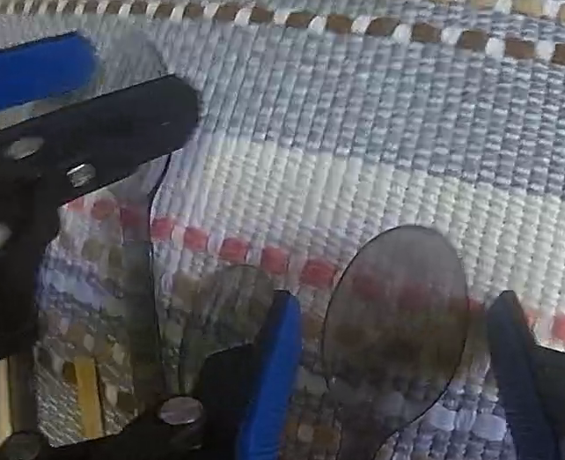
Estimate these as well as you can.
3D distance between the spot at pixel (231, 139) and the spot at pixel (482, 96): 7.1 cm.
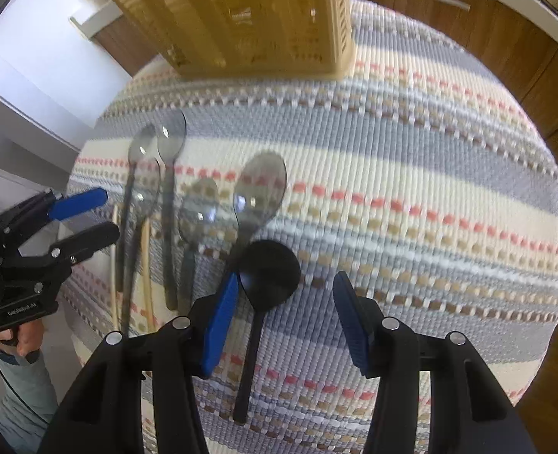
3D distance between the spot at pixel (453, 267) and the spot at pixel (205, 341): 14.6 cm.
